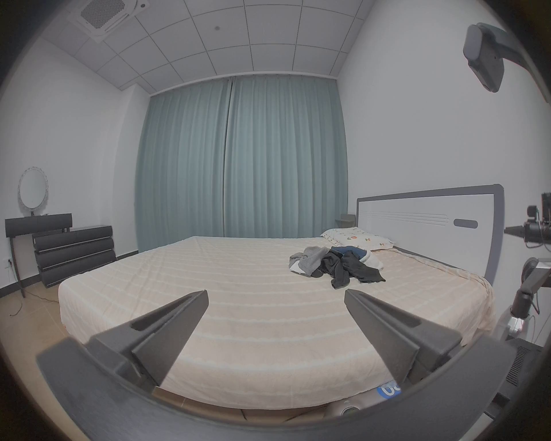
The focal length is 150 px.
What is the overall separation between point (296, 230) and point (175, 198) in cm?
180.7

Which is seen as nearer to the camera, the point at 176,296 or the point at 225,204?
the point at 176,296

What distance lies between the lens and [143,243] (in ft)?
6.460

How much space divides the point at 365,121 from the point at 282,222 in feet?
5.230

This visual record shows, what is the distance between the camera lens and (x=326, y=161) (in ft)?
6.258

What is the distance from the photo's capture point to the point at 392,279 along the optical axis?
55.7 centimetres

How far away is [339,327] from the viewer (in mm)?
338

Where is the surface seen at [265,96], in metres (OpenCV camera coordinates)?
(-0.146, -1.828, 1.810)

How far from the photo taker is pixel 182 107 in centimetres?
180.1

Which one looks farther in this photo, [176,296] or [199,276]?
[199,276]

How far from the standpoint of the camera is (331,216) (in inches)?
79.39

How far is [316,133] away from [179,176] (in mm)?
2050

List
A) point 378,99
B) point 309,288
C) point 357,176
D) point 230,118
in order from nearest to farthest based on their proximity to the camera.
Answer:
point 309,288, point 378,99, point 357,176, point 230,118

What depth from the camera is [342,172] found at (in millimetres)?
1925

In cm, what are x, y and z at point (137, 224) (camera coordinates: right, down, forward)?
(-231.8, 7.7, 194.6)

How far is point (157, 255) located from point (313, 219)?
5.771ft

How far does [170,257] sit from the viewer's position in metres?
0.860

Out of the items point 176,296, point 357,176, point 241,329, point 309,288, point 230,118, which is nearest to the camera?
point 241,329

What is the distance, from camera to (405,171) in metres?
0.881

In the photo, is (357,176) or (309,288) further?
(357,176)

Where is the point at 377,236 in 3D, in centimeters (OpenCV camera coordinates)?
(85.1, 13.7, 107.6)

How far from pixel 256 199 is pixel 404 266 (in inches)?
66.40

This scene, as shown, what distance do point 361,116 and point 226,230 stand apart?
2226 mm
